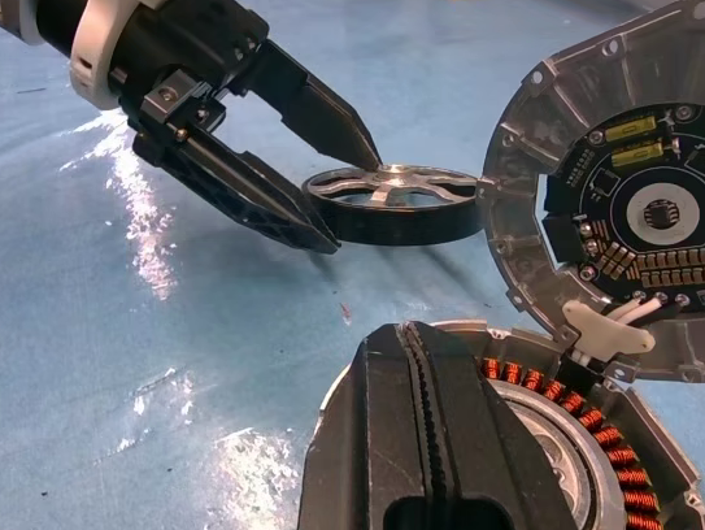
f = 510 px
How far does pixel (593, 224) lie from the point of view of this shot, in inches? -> 5.4 inches
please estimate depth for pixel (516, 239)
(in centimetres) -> 14.9 centimetres
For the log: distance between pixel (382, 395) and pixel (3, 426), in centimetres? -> 15.4 centimetres
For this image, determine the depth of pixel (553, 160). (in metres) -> 0.134 metres
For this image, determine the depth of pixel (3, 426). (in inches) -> 6.4 inches
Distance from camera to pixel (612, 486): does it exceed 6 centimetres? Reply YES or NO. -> YES
